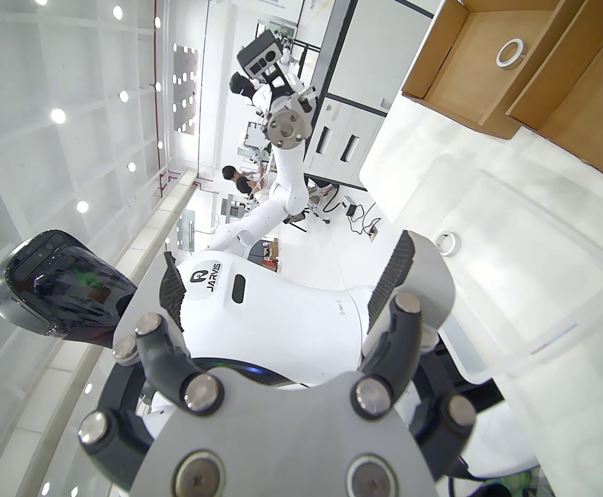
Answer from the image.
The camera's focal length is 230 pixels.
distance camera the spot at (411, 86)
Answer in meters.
0.555 meters or so.
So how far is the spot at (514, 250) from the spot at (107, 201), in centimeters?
Roughly 532.0 centimeters in a straight line.
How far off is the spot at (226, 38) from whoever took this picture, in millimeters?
The depth is 4344 millimeters.
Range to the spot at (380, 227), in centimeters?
Estimated at 188.4 centimeters.
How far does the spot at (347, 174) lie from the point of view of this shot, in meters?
Depth: 1.168 meters.
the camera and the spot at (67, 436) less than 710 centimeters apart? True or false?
true
